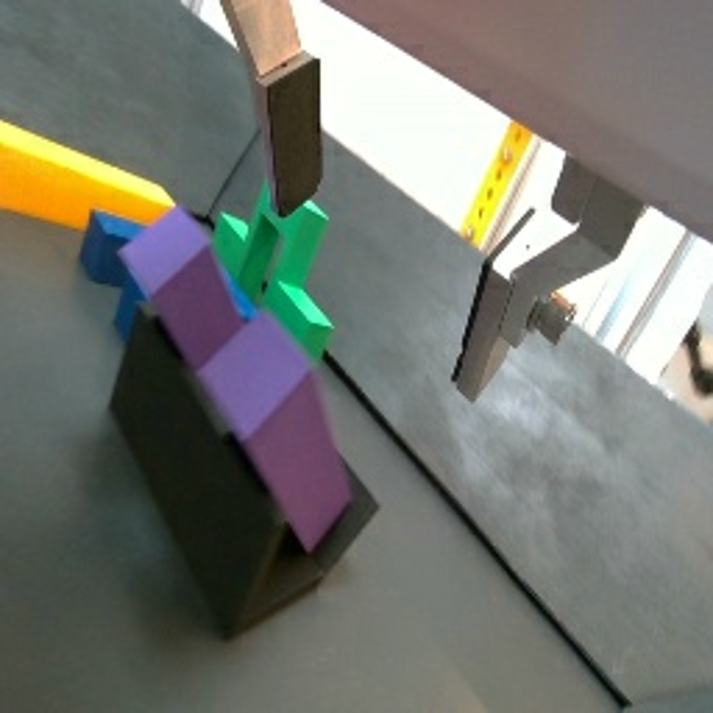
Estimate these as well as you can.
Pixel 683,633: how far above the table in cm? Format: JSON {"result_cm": 4.8}
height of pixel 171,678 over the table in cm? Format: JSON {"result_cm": 0.0}
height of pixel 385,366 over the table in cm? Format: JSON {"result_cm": 3.1}
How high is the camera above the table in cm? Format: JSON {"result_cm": 14.7}
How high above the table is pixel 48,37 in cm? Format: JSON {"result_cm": 7.8}
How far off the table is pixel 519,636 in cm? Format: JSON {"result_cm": 0.0}
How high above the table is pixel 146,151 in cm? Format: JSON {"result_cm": 3.7}
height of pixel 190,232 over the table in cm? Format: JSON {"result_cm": 9.2}
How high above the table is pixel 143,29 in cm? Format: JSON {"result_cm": 12.1}
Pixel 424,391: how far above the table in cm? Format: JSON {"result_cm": 3.8}
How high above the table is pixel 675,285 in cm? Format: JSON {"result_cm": 22.0}
